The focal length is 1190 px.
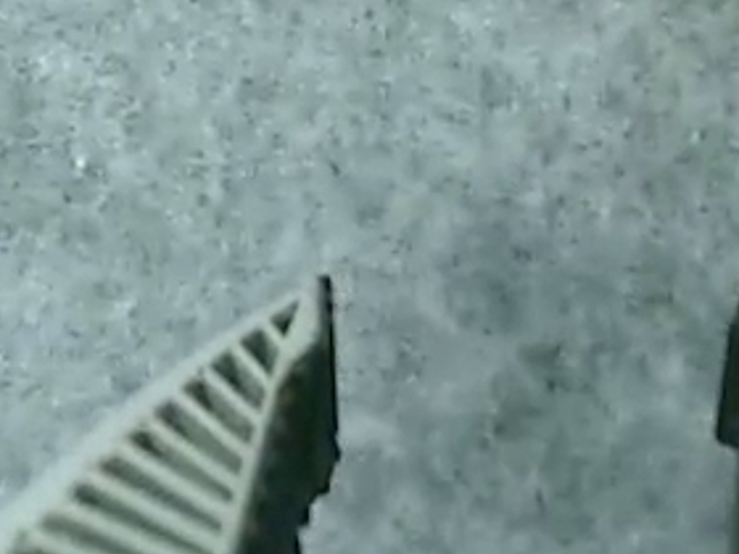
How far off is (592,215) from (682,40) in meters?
0.027

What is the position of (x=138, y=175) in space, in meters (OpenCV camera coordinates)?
(-0.031, -0.014, 0.161)

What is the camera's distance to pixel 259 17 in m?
0.160

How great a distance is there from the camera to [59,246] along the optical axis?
0.528ft

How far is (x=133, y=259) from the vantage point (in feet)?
0.527

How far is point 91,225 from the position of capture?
0.161 m

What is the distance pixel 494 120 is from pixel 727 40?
0.110 ft

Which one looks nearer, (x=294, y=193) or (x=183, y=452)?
(x=183, y=452)

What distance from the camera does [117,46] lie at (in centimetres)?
16.1

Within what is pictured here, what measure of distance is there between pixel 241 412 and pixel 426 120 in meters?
0.062

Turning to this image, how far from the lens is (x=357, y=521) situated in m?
0.158

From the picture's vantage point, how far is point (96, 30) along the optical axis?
0.161 meters

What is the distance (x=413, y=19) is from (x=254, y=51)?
2.2cm

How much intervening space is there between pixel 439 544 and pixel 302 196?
4.9 cm

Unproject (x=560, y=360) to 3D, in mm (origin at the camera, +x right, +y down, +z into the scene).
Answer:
(25, 11, 159)

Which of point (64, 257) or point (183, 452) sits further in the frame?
point (64, 257)

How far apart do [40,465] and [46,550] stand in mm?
67

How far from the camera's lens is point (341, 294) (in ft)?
0.522

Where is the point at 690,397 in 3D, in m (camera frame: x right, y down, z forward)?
(0.043, 0.016, 0.158)

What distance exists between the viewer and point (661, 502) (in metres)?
0.159
